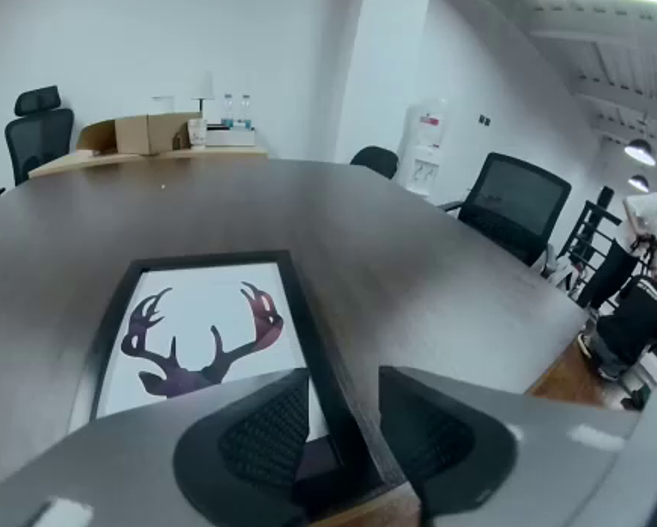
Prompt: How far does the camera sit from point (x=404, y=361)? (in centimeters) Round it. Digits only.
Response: 14

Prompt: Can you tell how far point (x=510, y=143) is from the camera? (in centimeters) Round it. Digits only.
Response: 222

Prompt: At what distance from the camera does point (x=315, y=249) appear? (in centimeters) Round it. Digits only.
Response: 25

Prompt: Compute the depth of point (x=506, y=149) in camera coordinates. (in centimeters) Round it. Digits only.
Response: 226

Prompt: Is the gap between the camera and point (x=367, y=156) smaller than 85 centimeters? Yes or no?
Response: no

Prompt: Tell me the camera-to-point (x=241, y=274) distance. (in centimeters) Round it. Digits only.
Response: 18

